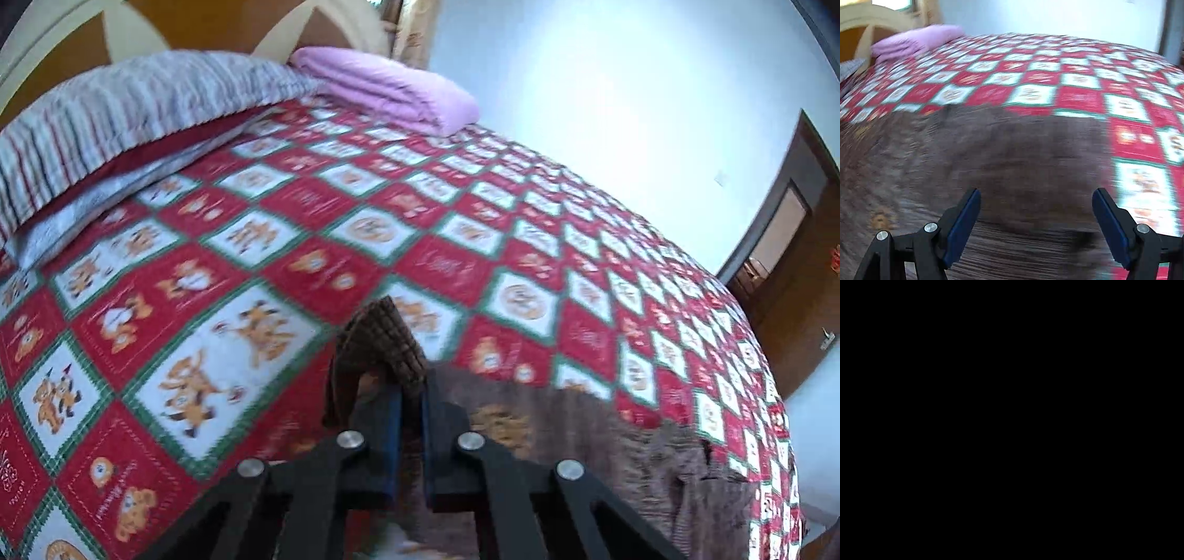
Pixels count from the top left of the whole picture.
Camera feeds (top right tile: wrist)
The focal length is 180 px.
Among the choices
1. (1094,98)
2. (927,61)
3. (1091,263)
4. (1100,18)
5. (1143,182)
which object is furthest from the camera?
(1100,18)

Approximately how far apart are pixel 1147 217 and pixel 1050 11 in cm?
198.6

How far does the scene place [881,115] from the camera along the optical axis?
348 mm

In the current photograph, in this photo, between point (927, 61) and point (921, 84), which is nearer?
point (921, 84)

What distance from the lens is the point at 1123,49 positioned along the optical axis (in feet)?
2.41

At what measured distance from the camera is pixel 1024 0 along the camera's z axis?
1500 millimetres

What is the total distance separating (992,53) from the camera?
2.038 ft

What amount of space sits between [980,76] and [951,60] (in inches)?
9.13

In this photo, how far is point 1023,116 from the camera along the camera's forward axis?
27.6 cm

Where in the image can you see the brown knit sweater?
(979,162)

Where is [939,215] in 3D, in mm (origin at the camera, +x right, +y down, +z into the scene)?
(-76, 75, 166)

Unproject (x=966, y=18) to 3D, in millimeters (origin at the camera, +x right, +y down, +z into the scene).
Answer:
(-560, -1353, 1694)

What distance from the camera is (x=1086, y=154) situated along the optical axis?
203 mm

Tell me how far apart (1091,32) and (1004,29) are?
0.93m

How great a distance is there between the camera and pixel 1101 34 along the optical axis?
1.54 m

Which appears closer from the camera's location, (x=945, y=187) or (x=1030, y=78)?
(x=945, y=187)

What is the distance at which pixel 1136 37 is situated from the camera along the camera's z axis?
56.48 inches

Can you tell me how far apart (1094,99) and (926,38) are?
971mm
